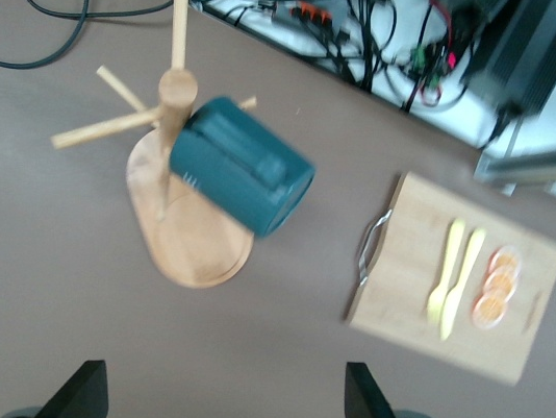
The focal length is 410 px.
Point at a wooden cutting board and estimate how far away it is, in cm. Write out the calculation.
Pixel: (387, 309)
Edges: (431, 354), (486, 209)
Size in pixels = √((486 − 431)² + (354 − 209)²) = 155 px
True size ≈ 24.4 cm
Distance from the camera = focal length × true size ÷ size in pixels = 410 × 24.4 ÷ 155 = 64.5 cm
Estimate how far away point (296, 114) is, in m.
0.570
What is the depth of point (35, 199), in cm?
50.0
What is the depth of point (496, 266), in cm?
63.3
